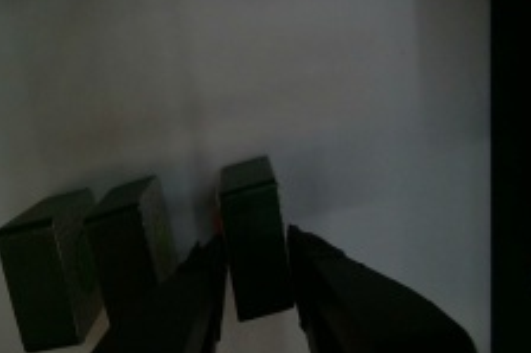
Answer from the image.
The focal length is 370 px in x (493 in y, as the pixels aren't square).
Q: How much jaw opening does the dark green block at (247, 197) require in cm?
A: 2.1
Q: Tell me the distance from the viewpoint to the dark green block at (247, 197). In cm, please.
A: 13.0
